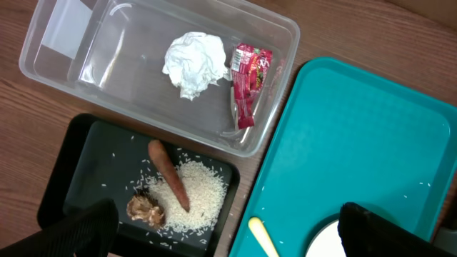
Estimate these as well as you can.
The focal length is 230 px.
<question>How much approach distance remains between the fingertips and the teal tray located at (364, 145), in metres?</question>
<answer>0.274 metres.</answer>
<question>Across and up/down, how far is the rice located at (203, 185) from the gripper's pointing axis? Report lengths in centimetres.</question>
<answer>Left: 4.3 centimetres and down: 18.0 centimetres.</answer>
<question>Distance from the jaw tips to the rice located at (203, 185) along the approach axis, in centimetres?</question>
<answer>23.3 centimetres.</answer>
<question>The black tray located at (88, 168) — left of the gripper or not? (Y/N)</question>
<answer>Y.</answer>
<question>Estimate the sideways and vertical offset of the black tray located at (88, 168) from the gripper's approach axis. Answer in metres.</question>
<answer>Left: 0.234 metres and down: 0.153 metres.</answer>
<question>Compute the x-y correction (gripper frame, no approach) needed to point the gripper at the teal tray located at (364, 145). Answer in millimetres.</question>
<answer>Right: 232 millimetres and down: 128 millimetres.</answer>
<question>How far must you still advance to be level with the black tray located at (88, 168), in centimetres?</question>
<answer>24.3 centimetres.</answer>
